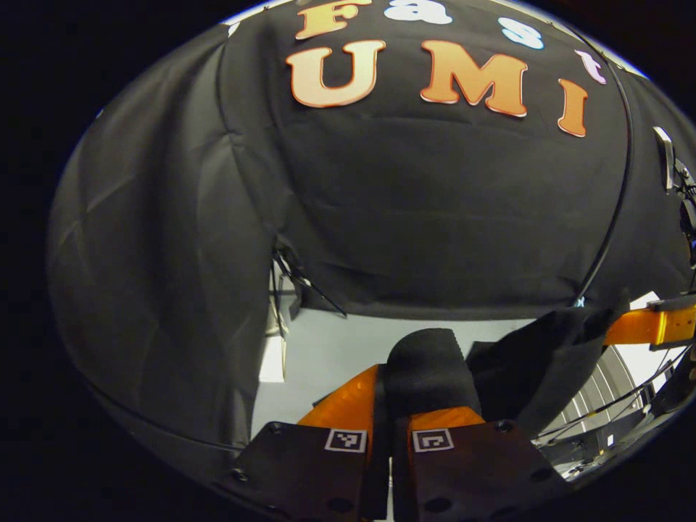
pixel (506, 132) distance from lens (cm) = 49.0
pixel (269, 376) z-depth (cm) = 86.0
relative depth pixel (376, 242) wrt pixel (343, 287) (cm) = -18.8
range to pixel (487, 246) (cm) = 78.4
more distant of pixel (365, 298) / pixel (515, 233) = pixel (365, 298)
